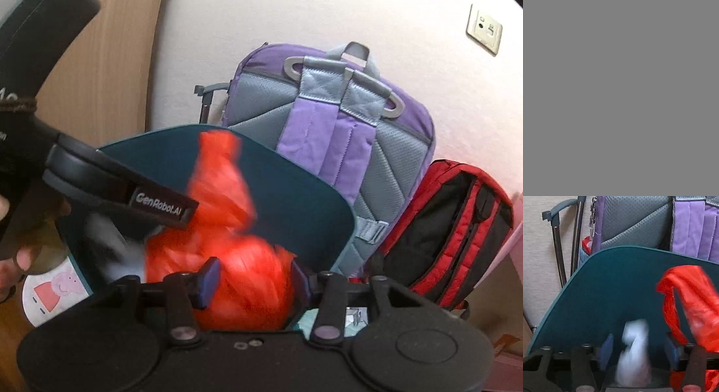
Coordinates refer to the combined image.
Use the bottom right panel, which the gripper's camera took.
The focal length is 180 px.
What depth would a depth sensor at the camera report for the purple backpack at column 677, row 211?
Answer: 215 millimeters
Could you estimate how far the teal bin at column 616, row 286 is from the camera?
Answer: 259 millimeters
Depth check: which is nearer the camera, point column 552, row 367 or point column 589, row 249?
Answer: point column 552, row 367
